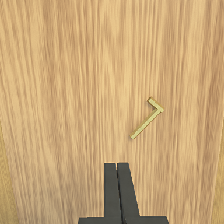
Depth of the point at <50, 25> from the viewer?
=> 249 mm
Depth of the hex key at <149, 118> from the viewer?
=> 270 mm
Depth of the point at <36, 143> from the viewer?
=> 291 mm
